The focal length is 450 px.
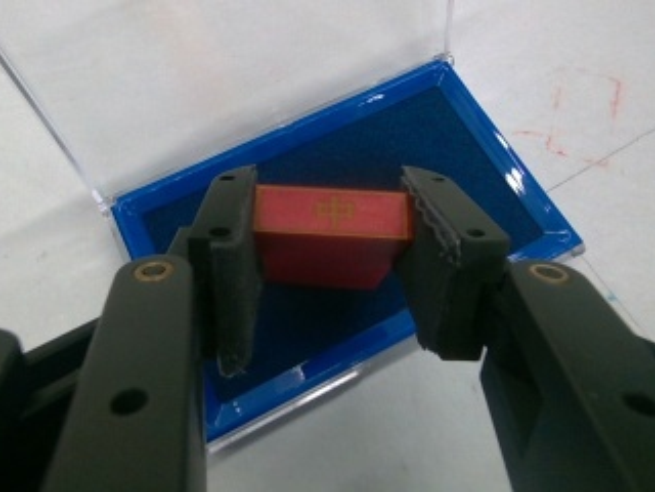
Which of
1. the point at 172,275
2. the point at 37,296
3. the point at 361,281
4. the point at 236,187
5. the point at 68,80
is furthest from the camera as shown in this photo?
the point at 68,80

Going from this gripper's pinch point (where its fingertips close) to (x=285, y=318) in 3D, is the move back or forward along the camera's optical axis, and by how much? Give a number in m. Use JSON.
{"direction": "forward", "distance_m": 0.029}

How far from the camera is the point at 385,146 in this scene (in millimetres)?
159

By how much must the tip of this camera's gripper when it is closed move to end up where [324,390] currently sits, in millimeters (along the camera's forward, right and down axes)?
(33, 2, 50)

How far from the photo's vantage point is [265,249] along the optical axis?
105 mm

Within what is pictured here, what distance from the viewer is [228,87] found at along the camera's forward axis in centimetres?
18.1

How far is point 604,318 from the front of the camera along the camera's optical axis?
71mm

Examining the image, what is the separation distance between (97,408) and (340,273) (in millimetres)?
76

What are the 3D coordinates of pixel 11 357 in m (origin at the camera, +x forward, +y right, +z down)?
(0.057, -0.043, 0.015)

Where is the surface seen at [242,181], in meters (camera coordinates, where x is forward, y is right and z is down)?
(0.103, -0.020, -0.015)

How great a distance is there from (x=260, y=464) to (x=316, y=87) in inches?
5.59

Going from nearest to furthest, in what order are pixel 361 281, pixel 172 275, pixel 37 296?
pixel 172 275
pixel 361 281
pixel 37 296

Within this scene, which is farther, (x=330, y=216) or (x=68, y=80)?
(x=68, y=80)

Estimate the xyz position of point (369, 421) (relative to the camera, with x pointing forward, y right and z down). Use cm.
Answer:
(14.2, 1.3, 5.5)

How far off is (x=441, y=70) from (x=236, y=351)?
0.428 feet

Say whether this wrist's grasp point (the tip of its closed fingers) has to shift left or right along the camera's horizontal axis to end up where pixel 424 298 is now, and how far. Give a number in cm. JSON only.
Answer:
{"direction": "right", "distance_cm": 2.3}

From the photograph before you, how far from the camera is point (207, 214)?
0.292 ft

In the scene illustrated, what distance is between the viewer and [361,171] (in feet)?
0.514

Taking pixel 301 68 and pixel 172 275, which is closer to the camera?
pixel 172 275

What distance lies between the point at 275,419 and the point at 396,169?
0.093 metres

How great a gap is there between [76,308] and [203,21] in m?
0.132

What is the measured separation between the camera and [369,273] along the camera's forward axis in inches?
4.68

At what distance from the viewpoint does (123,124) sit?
0.172 metres

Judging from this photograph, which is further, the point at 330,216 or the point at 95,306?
the point at 95,306

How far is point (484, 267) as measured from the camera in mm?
84

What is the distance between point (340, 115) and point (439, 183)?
0.066 meters

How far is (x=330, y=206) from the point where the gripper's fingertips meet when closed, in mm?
7
